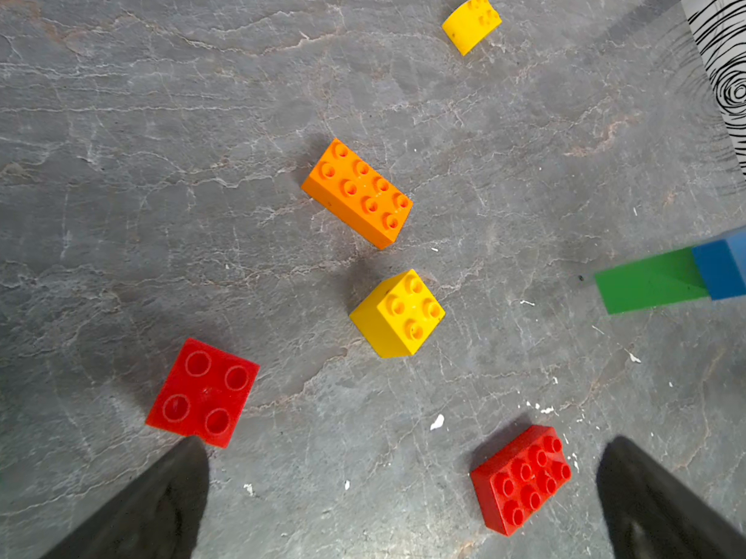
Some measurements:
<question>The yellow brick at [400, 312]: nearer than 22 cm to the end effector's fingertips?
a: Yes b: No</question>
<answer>a</answer>
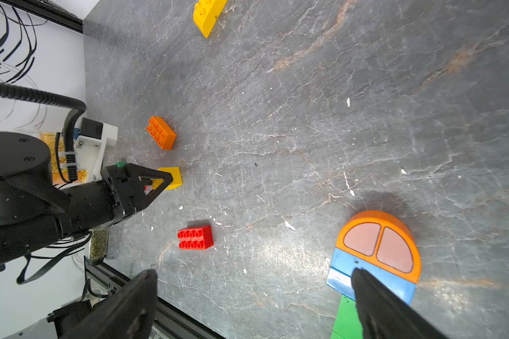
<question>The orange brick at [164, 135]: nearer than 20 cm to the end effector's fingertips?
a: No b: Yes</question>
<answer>a</answer>
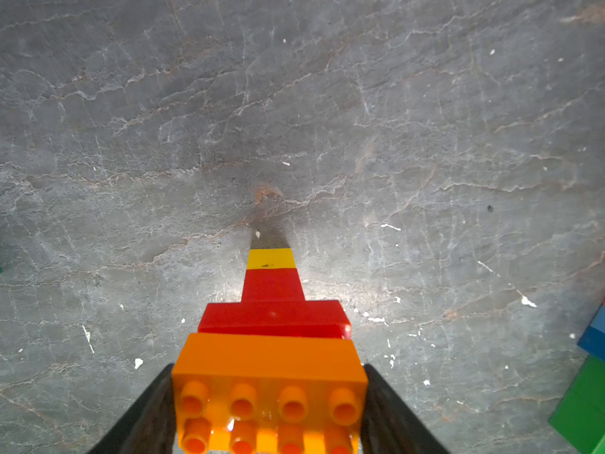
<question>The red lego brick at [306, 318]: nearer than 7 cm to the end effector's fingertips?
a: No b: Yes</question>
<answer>b</answer>
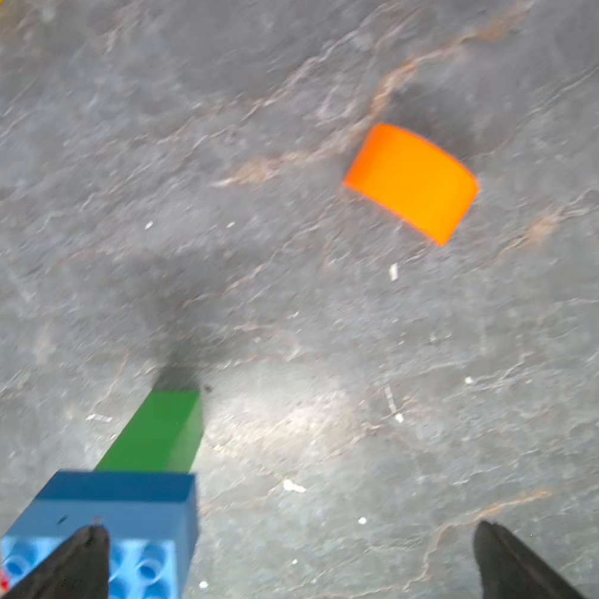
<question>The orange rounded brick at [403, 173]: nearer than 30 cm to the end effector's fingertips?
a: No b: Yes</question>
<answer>b</answer>
